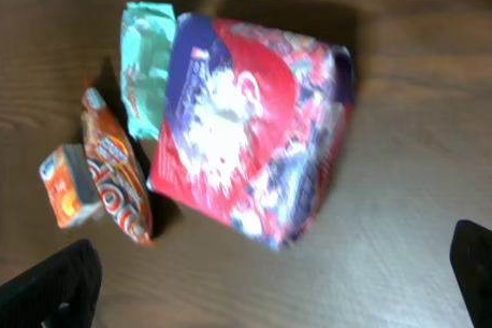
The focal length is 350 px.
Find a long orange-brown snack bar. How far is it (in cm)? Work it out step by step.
Location: (114, 167)
Endpoints: (85, 93), (143, 243)
Size in pixels = √((143 − 85)² + (243 − 93)²) = 161 px
Real size ≈ 14.9 cm
Depth = focal length × real size ÷ size in pixels = 350 × 14.9 ÷ 161 = 32.4 cm
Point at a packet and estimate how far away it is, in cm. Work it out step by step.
Location: (260, 91)
Endpoints: (231, 225), (272, 29)
Size in pixels = √((272 − 231)² + (225 − 29)²) = 200 px
Real size ≈ 12.2 cm
Depth = focal length × real size ÷ size in pixels = 350 × 12.2 ÷ 200 = 21.4 cm
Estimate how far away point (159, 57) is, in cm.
27.6
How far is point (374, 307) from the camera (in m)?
0.235
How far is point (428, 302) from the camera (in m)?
0.217
